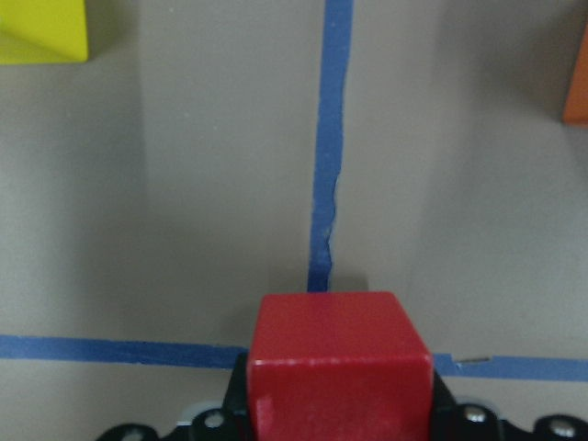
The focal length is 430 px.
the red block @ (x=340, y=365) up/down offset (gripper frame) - up by 2cm
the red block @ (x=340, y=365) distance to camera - 12cm
